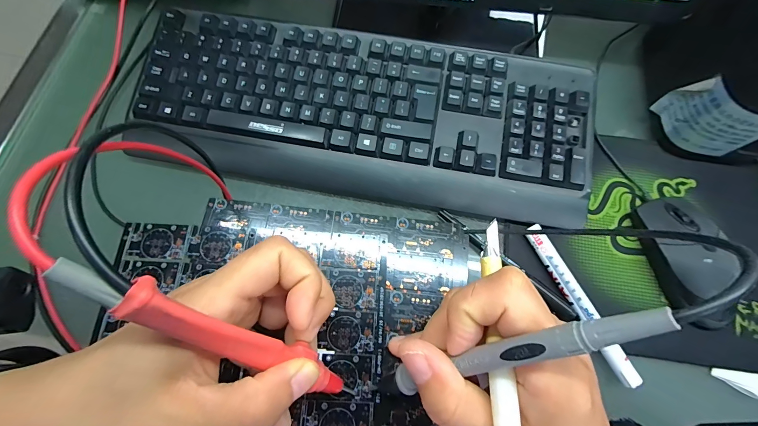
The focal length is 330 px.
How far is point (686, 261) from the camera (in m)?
0.267
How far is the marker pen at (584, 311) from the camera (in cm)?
28.4
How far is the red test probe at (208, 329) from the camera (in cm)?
13.4
